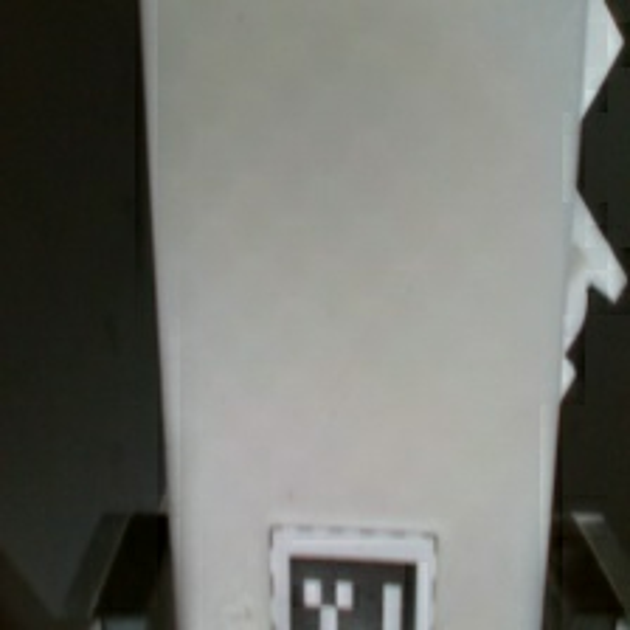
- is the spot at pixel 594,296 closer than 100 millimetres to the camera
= no
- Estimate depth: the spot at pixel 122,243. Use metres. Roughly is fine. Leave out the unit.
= 0.24
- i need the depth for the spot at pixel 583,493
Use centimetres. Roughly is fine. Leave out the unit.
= 25
